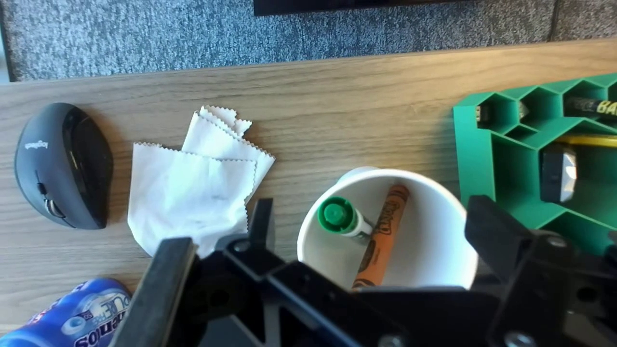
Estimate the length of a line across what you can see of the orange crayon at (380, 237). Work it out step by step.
Physical size ≈ 1.4 cm
Edges: (372, 234), (394, 243)
Size in the image = sqrt((394 - 372)^2 + (243 - 234)^2) = 24 px
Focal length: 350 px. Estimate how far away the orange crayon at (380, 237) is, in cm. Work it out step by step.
Distance from the camera = focal length * physical size / size in the image = 350 * 1.4 / 24 = 20.4 cm
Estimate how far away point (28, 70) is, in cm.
105.6
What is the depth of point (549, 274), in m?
0.093
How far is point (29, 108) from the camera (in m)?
0.305
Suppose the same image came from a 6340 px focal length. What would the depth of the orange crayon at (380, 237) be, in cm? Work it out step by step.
Distance from the camera = focal length * physical size / size in the image = 6340 * 1.4 / 24 = 369.8 cm
